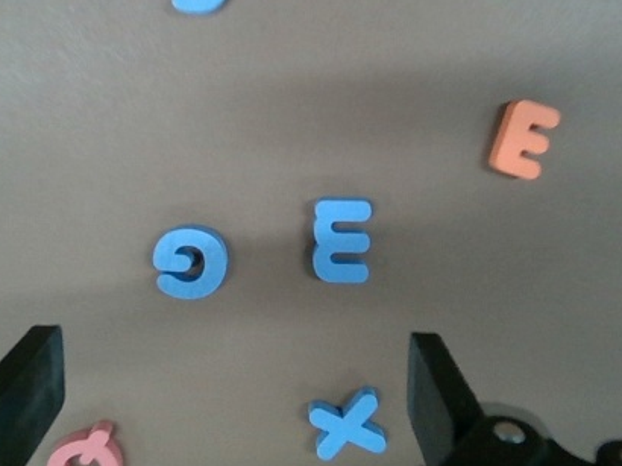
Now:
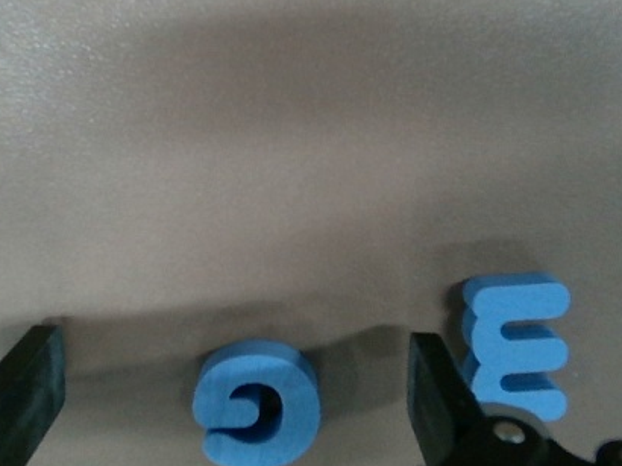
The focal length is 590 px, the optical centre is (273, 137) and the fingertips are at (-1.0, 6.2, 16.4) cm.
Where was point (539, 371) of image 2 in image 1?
[352, 252]
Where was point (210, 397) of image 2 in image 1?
[163, 251]
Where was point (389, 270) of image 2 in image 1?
[271, 191]
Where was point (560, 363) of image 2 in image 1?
[366, 248]
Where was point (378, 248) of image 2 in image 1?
[265, 178]
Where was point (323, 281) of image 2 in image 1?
[233, 192]
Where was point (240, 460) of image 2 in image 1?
[178, 291]
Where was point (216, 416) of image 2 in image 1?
[166, 264]
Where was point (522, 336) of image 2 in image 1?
[343, 231]
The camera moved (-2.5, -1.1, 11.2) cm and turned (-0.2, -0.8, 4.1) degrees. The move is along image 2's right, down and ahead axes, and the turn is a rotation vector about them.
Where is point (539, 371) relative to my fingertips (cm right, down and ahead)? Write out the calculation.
Match in image 1: (352, 252)
Lens distortion: small
Corrected for the turn = (352, 252) rotated by (0.2, 0.8, -4.1) degrees = (368, 244)
Parallax in x = 368 − 539 = -171 px
Pixels from centre = 368 − 273 = 95 px
Depth = (focal length × move right − pixels from centre × move ahead) ÷ parallax = (590 × (-2.5) − 95 × 11.2) ÷ (-171) = (-1475 − 1064) ÷ (-171) = -2539 ÷ (-171) = 14.8 cm
Right of the camera = (x − centre x) × depth ÷ focal length = (539 − 273) × 14.8 ÷ 590 = 6.7 cm
Down from the camera = (y − centre y) × depth ÷ focal length = (371 − 137) × 14.8 ÷ 590 = 5.9 cm
Offset = (right, down, depth) − fingertips = (6.7, 5.9, 14.8) − (-1.0, 6.2, 16.4) = (7.7, -0.3, -1.6) cm
If I closed now, would that point be between the fingertips? no
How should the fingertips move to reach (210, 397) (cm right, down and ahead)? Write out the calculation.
Match in image 1: (163, 251)
Lens distortion: small
Corrected for the turn = (163, 251) rotated by (0.2, 0.8, -4.1) degrees = (180, 256)
Parallax in y = 256 − 397 = -141 px
Pixels from centre = 256 − 137 = 119 px
Depth = (focal length × move down − pixels from centre × move ahead) ÷ parallax = (590 × (-1.1) − 119 × 11.2) ÷ (-141) = (-649 − 1332.8) ÷ (-141) = -1981.8 ÷ (-141) = 14.1 cm
Right of the camera = (x − centre x) × depth ÷ focal length = (210 − 273) × 14.1 ÷ 590 = -1.5 cm
Down from the camera = (y − centre y) × depth ÷ focal length = (397 − 137) × 14.1 ÷ 590 = 6.2 cm
Offset = (right, down, depth) − fingertips = (-1.5, 6.2, 14.1) − (-1.0, 6.2, 16.4) = (-0.5, 0.0, -2.3) cm
If I closed now, would that point be between the fingertips? yes
